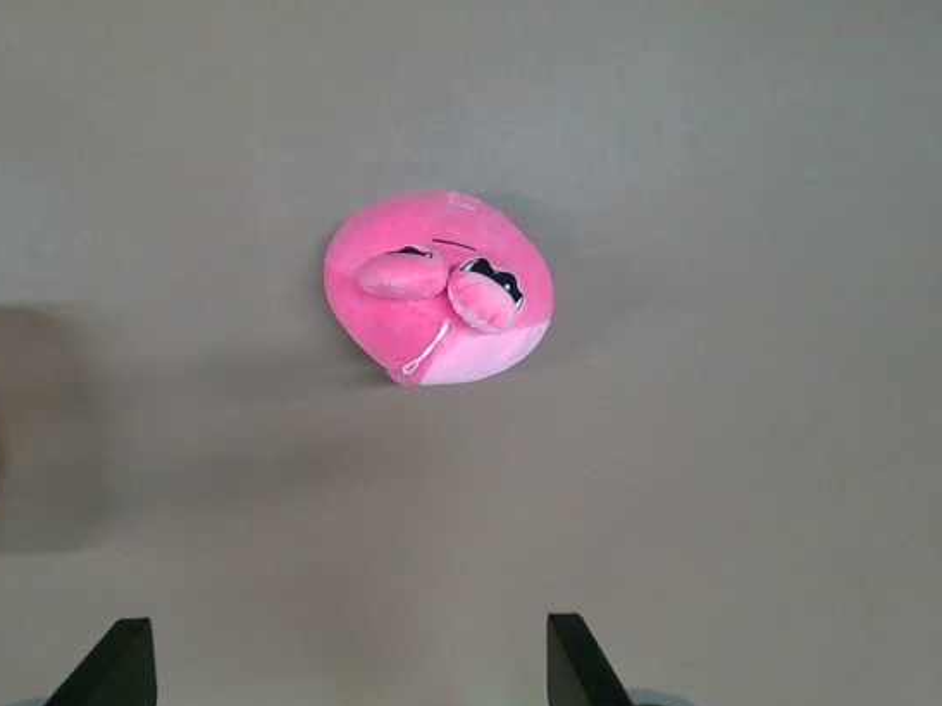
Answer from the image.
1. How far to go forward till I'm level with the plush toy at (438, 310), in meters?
About 0.326 m
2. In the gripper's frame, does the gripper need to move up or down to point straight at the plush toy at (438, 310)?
Up
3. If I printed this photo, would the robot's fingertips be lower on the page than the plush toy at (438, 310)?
Yes
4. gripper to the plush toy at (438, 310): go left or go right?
Right
